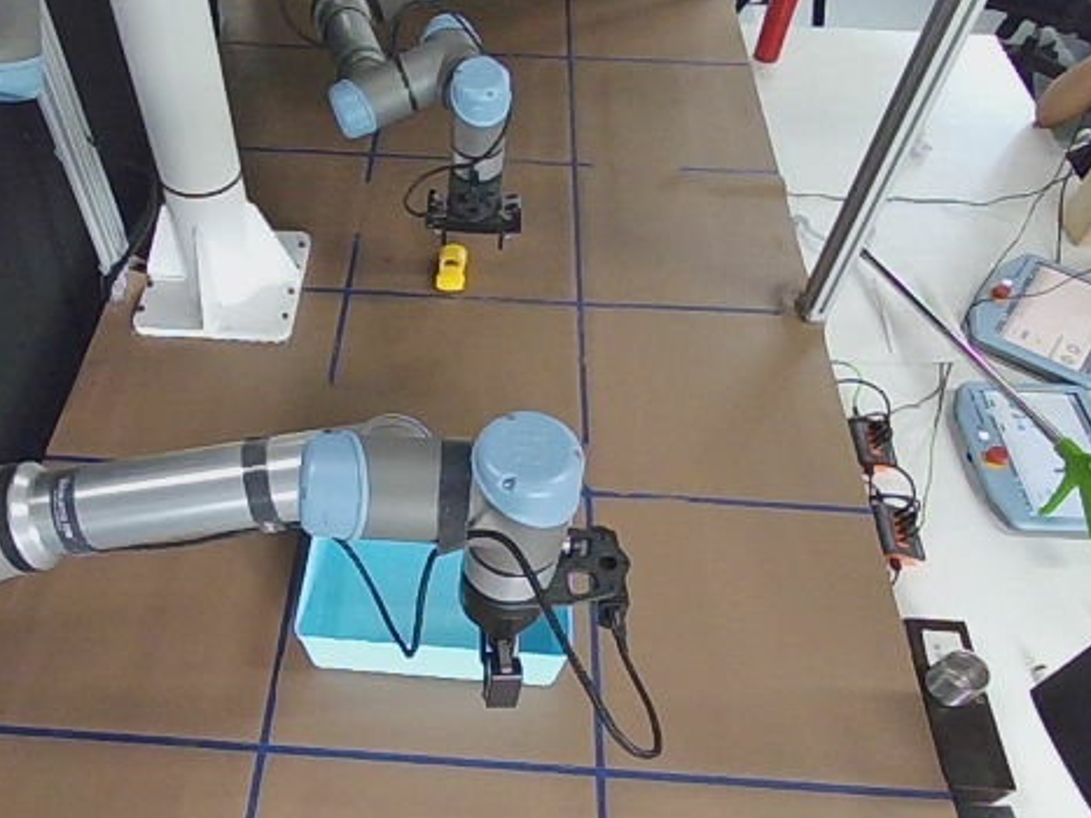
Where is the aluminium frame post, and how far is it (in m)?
(895, 146), 1.174 m
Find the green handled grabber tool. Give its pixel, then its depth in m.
(1089, 470), 1.239 m
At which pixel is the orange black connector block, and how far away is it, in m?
(898, 520), 1.289 m
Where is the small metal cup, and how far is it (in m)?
(959, 676), 1.091 m
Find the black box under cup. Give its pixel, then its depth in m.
(970, 749), 1.062 m
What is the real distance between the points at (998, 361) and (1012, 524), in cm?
35.6
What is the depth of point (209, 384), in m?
1.36
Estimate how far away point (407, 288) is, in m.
1.49
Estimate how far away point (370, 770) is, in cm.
101.0
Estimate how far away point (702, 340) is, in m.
1.42
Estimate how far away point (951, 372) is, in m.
1.51
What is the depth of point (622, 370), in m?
1.38
